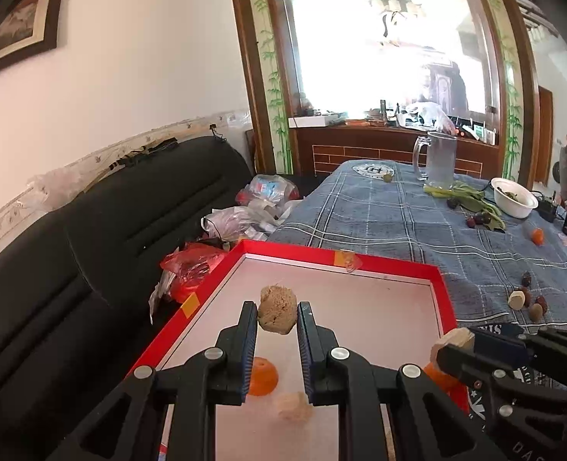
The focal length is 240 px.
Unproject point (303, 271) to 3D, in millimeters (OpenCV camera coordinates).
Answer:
(24, 48, 280)

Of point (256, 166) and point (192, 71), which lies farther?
point (256, 166)

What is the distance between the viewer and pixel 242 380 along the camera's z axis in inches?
2.57

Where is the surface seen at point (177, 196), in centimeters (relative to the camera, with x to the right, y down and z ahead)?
(-42.9, -14.2, 89.1)

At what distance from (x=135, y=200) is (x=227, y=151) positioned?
574mm

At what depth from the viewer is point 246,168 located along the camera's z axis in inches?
50.27

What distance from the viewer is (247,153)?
1669 millimetres

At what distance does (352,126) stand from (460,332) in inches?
45.44

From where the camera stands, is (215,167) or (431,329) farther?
(215,167)

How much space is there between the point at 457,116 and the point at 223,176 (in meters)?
1.32

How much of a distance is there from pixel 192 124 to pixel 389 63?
3.837 ft

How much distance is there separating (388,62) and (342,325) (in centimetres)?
138.4

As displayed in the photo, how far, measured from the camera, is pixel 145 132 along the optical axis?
36.96 inches

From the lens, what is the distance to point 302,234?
35.3 centimetres

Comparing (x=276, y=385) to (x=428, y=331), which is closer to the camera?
(x=276, y=385)

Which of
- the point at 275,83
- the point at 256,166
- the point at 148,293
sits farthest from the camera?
the point at 256,166

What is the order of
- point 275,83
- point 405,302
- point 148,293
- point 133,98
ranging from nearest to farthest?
point 405,302 → point 148,293 → point 133,98 → point 275,83

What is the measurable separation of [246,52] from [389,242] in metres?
1.41

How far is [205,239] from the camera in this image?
0.83m

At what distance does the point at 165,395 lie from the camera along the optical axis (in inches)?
2.23

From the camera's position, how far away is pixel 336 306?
0.23 meters

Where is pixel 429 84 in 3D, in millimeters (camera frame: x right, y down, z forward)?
(792, -811, 924)

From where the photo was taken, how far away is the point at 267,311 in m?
0.11
